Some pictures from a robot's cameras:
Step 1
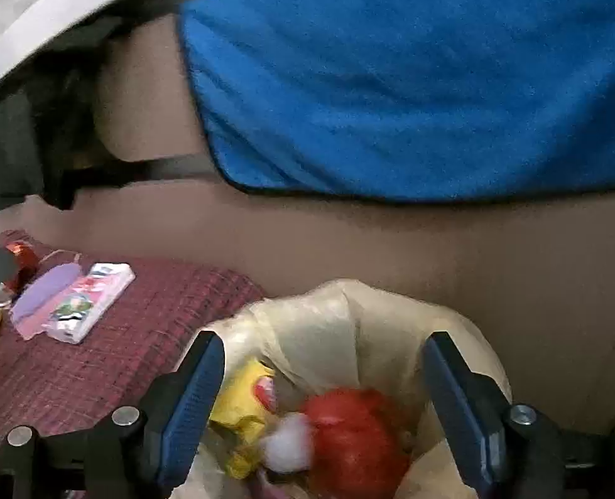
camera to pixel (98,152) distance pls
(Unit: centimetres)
About 34.0 cm

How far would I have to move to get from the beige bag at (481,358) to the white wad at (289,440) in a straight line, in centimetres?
About 14.2 cm

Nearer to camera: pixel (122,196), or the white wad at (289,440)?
The white wad at (289,440)

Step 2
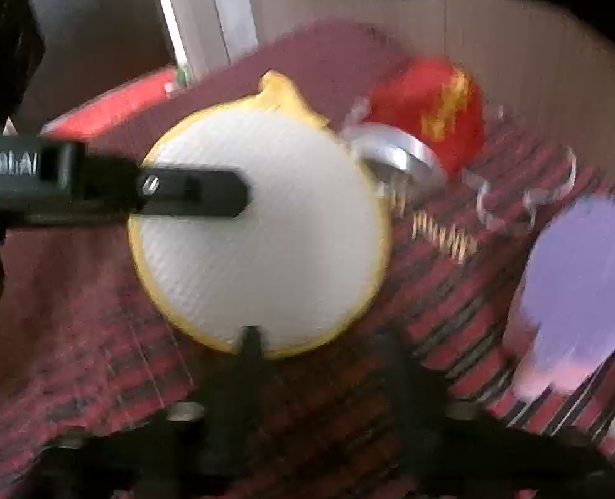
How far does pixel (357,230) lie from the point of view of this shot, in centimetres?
About 16.2 cm

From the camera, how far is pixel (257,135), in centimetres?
About 15.4 cm

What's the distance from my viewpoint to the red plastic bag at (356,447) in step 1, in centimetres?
About 24.4 cm

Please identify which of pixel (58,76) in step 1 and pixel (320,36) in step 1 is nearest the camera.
Pixel (320,36) in step 1

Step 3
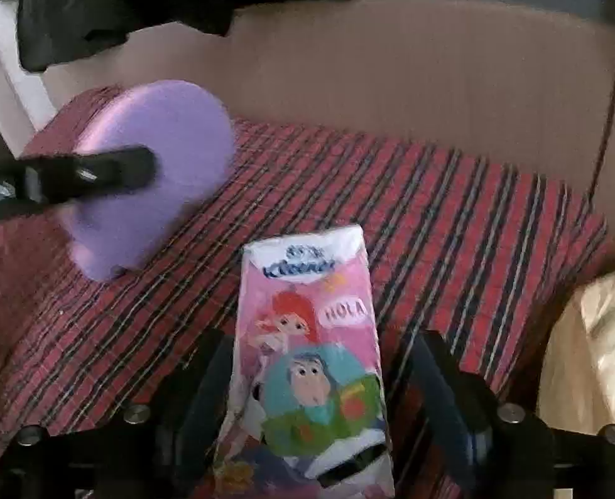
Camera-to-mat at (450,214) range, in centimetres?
About 18.7 cm

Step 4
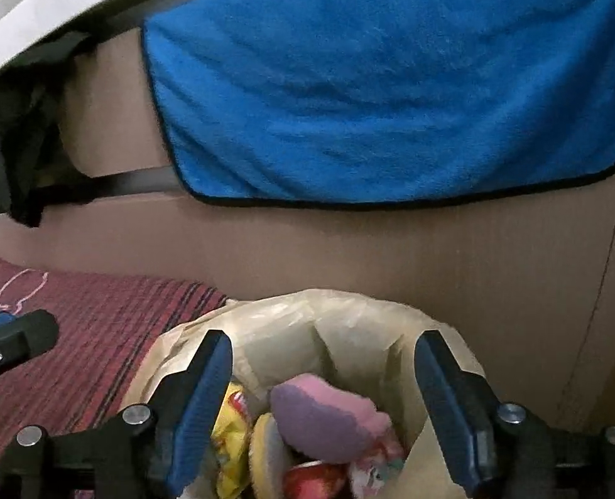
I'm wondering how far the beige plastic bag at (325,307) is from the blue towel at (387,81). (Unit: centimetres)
About 18.0 cm

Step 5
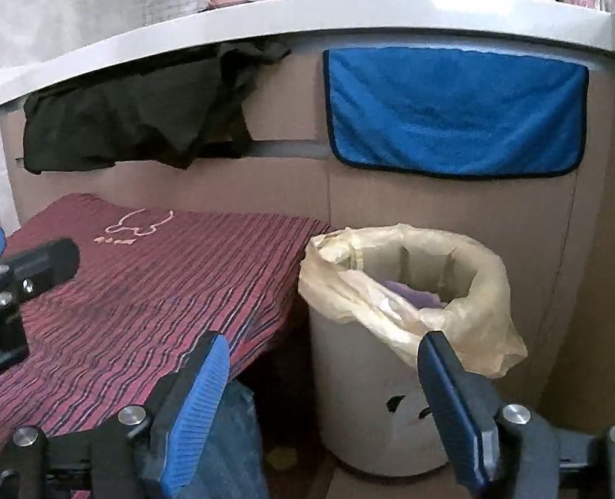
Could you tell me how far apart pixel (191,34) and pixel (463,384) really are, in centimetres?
About 59.0 cm

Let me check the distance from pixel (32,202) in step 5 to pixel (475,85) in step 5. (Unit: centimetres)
About 104.8 cm

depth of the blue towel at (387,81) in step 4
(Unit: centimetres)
About 22.2 cm

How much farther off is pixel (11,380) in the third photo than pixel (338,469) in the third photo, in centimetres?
About 6.8 cm

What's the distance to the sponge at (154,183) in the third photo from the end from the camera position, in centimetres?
About 18.4 cm

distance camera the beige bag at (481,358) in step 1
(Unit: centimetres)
About 22.7 cm

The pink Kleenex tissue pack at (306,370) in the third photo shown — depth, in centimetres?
About 12.7 cm

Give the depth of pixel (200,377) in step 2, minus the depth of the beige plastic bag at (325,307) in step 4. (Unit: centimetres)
-15.8 cm

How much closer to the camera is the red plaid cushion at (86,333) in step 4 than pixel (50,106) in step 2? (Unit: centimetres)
143.4 cm

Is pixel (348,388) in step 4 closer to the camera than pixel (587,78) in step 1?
No

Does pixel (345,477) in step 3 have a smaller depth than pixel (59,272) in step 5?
Yes

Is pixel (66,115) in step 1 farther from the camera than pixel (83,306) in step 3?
Yes

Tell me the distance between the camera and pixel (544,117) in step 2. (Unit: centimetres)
About 23.5 cm

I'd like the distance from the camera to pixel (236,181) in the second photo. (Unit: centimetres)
About 14.2 cm

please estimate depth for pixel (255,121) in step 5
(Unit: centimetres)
About 56.0 cm

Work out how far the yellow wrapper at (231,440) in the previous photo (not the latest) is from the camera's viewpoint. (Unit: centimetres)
About 25.8 cm

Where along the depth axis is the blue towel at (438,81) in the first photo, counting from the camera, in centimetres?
About 20.9 cm

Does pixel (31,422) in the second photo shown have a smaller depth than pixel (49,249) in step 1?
Yes

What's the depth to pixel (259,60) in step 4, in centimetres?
About 23.8 cm

